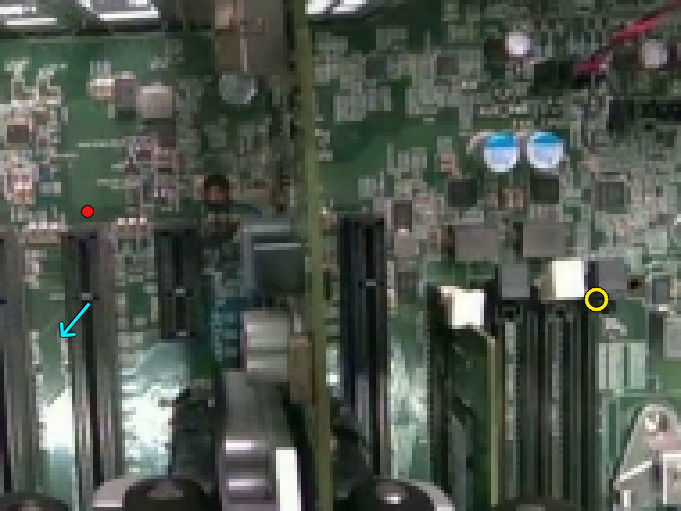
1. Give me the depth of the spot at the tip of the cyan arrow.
179 millimetres
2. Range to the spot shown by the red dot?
175 millimetres
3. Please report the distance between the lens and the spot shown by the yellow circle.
191 millimetres
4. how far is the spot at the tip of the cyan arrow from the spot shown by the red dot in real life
29 millimetres
